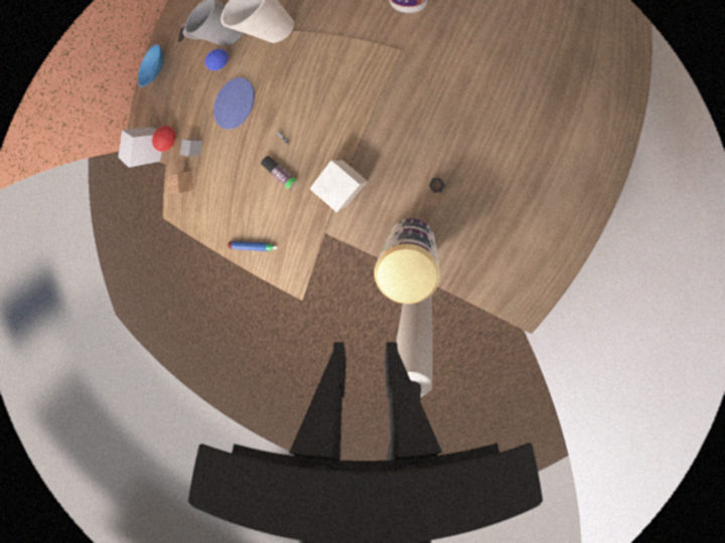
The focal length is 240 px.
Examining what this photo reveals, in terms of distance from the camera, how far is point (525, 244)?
0.967ft

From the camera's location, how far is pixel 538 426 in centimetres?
164.0

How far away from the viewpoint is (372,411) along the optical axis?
1928 millimetres

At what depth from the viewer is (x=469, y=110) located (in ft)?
0.782

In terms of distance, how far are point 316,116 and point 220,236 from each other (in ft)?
0.976

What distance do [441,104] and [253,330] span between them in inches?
78.32

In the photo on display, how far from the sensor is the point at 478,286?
1.117 feet

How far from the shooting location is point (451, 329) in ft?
4.450

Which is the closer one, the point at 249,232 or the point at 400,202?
the point at 400,202

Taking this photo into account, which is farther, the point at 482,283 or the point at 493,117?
the point at 482,283

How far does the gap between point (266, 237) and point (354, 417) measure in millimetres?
2244

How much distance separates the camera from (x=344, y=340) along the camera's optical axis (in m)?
1.587

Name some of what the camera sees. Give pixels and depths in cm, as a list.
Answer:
- bolt (282, 137): 30.1 cm
- cube (338, 184): 27.6 cm
- nut (436, 190): 28.9 cm
- cup (264, 28): 18.2 cm
- marker (251, 245): 38.5 cm
- coaster (234, 103): 28.8 cm

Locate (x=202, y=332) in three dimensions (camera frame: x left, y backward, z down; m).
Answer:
(1.703, -2.080, 0.650)

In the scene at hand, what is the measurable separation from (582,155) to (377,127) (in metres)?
0.312

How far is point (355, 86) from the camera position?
10.02 inches

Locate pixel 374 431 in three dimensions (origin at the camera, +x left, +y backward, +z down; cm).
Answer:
(-12.2, -211.3, 169.8)
